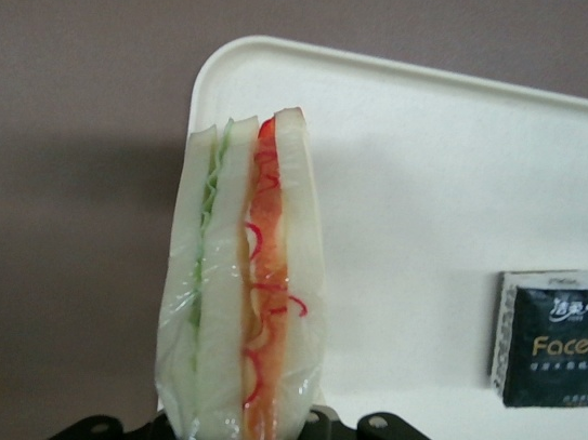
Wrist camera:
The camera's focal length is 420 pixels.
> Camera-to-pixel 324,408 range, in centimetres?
12.0 cm
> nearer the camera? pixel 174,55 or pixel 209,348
Pixel 209,348
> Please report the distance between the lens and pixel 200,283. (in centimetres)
11.6 cm
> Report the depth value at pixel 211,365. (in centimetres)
10.7 cm
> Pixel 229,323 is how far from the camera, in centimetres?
11.1 cm
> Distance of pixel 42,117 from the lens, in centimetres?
22.7 cm
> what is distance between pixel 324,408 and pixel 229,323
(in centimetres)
3.8 cm
